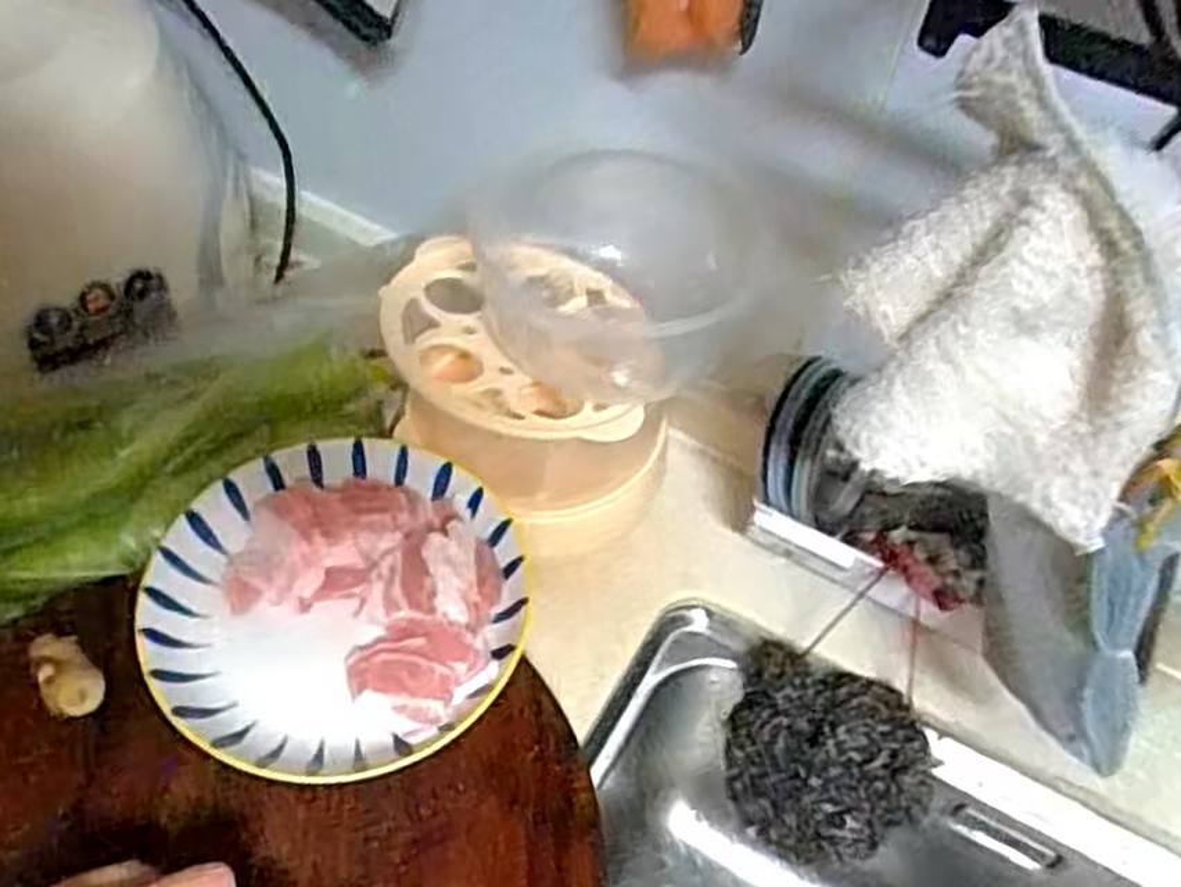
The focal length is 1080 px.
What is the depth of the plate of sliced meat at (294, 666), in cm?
51.2
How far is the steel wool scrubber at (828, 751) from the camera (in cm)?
56.1
